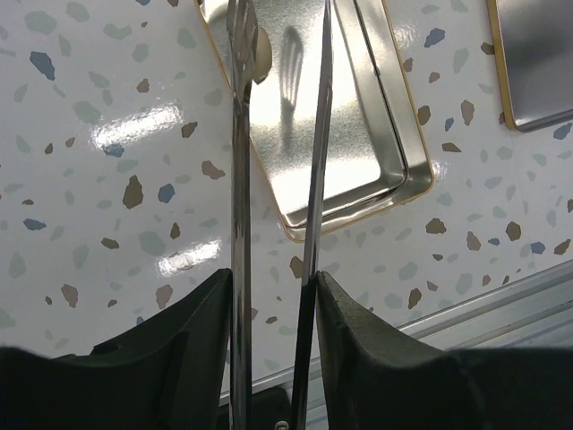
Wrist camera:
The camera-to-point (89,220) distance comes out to 27.5cm.
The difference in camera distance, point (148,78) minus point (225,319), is 13.7cm.
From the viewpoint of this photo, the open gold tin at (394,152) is 29.1cm away.
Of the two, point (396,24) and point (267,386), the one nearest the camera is point (396,24).
